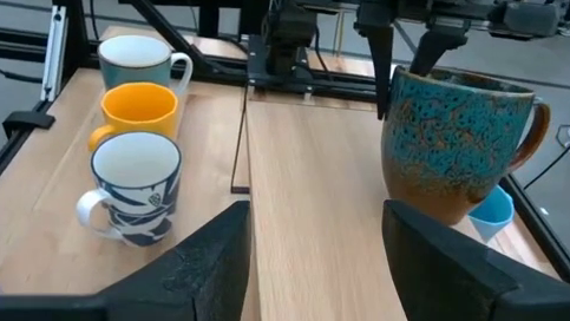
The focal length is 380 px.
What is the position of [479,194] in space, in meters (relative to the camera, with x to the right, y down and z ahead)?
(0.145, 0.025, 0.286)

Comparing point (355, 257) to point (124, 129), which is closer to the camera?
point (355, 257)

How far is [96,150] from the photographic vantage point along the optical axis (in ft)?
1.241

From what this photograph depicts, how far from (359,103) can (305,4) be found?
476mm

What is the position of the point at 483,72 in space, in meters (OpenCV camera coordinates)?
(1.626, -0.722, 3.106)

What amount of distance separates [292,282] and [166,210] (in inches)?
7.47

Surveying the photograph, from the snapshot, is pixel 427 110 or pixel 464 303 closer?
pixel 464 303

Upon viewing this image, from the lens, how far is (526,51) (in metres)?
3.666

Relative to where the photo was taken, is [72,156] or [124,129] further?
[72,156]

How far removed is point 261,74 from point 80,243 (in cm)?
42.0

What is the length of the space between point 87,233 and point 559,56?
4.534 metres

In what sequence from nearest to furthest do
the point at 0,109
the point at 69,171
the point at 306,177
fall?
the point at 306,177, the point at 69,171, the point at 0,109

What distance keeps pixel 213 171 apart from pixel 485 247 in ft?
1.594

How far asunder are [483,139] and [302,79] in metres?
0.493

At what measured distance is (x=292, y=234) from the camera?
0.299 metres

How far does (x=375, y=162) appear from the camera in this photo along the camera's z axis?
385mm

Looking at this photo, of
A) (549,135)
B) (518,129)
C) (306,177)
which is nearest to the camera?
(518,129)

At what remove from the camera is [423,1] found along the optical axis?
0.883 feet

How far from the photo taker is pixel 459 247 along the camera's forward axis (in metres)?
0.076

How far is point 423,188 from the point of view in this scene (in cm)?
28.8

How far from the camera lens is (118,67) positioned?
0.486 m

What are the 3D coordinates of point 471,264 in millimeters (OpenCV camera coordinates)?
(33, 19, 68)

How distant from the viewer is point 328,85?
73.9 centimetres
